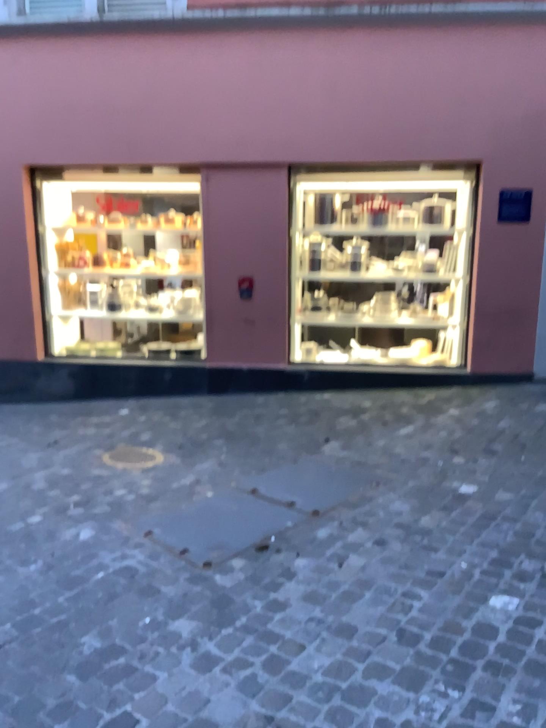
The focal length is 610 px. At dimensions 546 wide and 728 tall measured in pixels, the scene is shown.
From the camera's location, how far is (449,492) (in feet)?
10.9

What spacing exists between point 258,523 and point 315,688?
1293mm

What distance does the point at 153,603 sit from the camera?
7.78 ft

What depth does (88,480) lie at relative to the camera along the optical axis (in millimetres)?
3863

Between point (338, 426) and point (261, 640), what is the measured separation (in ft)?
9.17

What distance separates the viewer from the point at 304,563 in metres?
2.63

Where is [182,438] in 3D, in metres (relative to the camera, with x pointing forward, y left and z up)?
(4.77, 0.70, -0.64)

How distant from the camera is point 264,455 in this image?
4219 mm

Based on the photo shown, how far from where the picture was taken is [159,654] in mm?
2049

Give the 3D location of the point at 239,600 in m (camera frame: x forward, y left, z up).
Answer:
(2.37, 0.13, -0.95)

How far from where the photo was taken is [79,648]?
2105mm

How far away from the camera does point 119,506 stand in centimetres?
340

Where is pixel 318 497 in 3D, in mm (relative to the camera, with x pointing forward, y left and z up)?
(3385, -259, -786)

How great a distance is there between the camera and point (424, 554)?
2.63 m

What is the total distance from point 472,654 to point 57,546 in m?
1.95

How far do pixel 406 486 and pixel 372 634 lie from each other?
1455 millimetres
